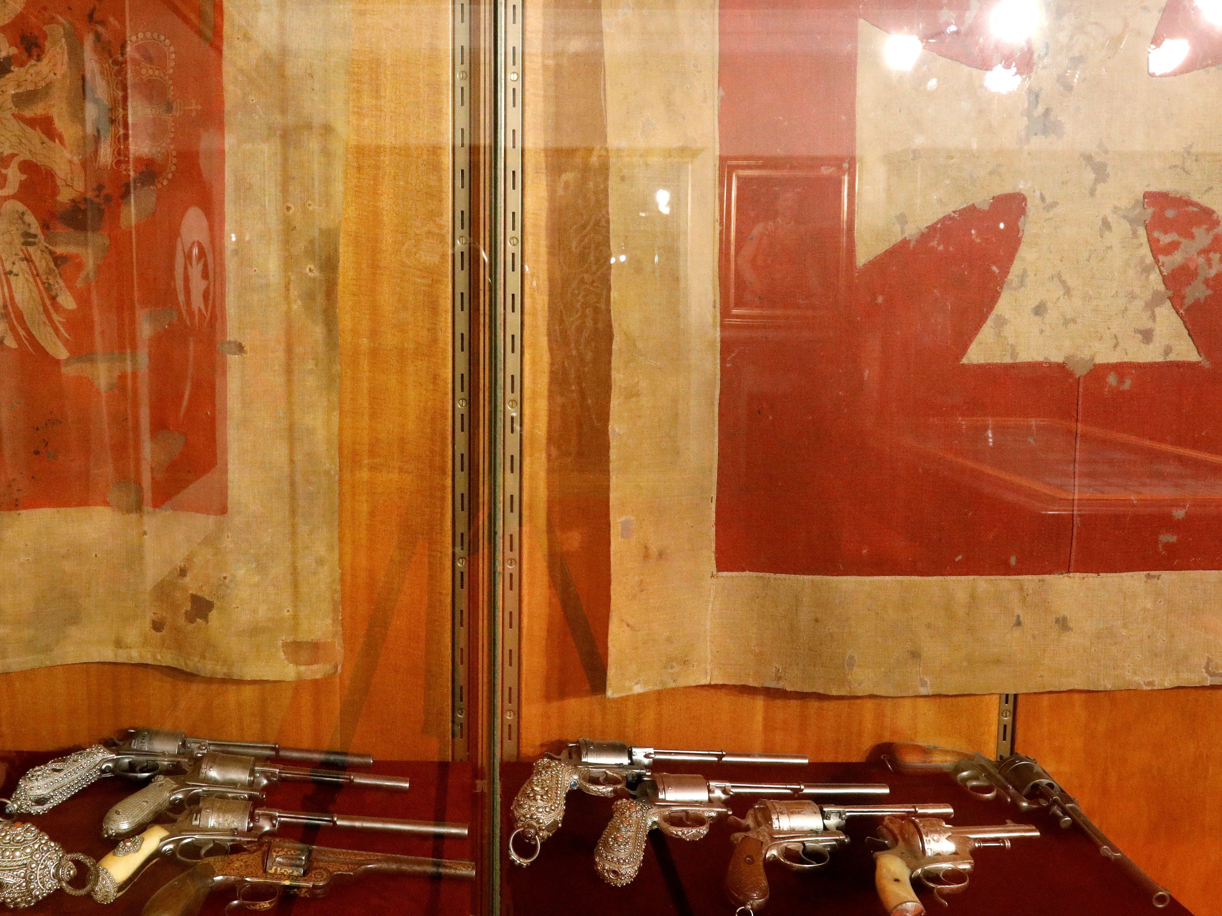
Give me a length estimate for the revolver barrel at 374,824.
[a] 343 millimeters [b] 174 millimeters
[b] 174 millimeters
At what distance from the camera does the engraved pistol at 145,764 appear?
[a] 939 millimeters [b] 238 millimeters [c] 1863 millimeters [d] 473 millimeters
[a] 939 millimeters
